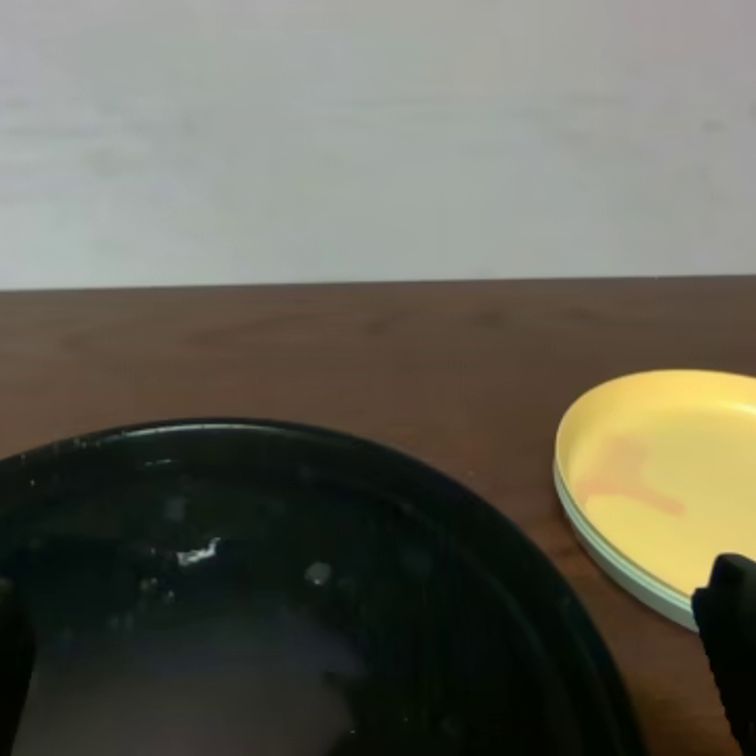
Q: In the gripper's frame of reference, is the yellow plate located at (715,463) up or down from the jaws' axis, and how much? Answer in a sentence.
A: The gripper should go 12.3 cm down.
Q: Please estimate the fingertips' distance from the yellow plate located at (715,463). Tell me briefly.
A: Something like 33.6 cm.
